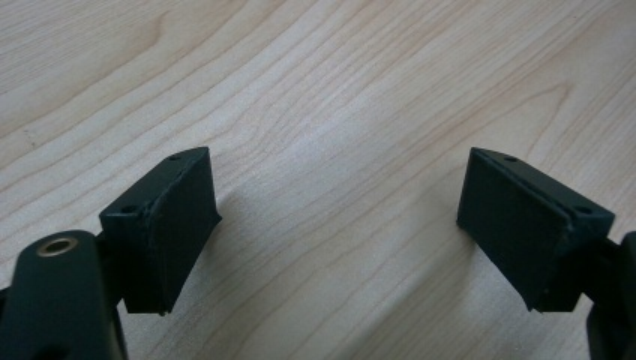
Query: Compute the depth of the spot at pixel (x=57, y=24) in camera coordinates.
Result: Close to 13.5 cm.
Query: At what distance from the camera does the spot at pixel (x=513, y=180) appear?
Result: Approximately 7.0 cm.
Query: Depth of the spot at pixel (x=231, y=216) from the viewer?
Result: About 10.4 cm.
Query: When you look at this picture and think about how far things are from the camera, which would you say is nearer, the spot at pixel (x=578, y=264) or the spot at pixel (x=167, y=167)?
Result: The spot at pixel (x=578, y=264), by the look of it.
